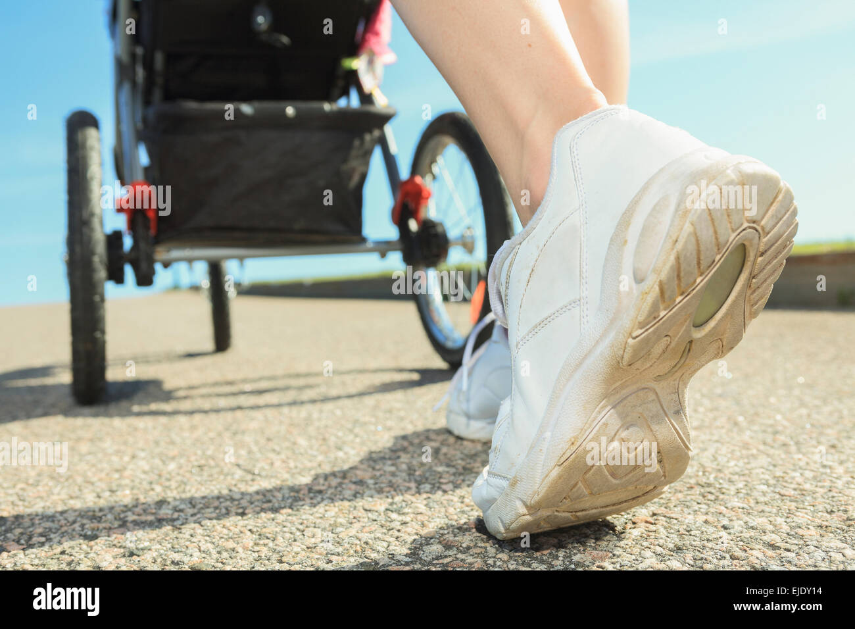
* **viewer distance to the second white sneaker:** 34.7 in.
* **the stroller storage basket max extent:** 11.2 in.
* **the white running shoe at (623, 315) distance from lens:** 21.9 in.
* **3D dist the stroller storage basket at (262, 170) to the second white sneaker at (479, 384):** 20.9 in.
